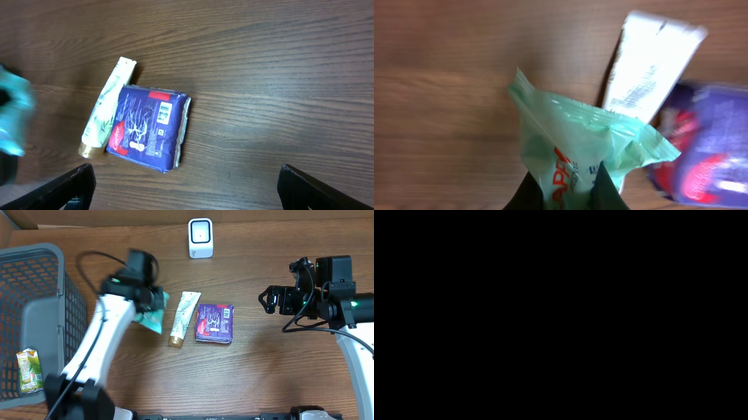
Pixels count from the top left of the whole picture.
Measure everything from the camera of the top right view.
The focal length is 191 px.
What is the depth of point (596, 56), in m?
0.222
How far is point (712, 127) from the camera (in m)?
0.182
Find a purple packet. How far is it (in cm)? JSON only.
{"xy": [707, 145], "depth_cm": 18.4}
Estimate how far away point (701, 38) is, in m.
0.228
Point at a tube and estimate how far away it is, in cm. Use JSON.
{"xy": [654, 64], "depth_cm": 20.2}
